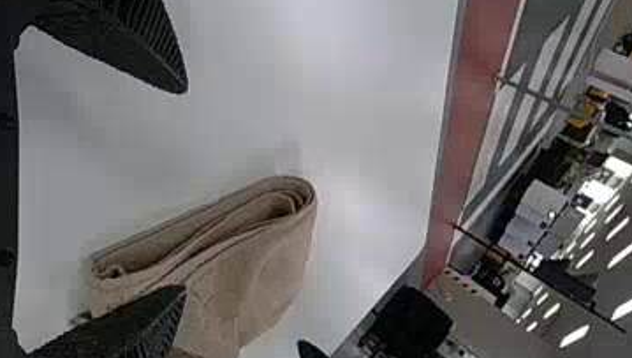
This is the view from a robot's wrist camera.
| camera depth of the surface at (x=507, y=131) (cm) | 438 |
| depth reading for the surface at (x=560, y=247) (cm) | 685 |
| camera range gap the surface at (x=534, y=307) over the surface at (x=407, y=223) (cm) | 615 |
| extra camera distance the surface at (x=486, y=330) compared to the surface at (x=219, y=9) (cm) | 499 |
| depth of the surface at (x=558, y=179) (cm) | 697 |
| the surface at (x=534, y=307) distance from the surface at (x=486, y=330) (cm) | 241 |
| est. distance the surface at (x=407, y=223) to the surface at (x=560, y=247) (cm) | 764 |
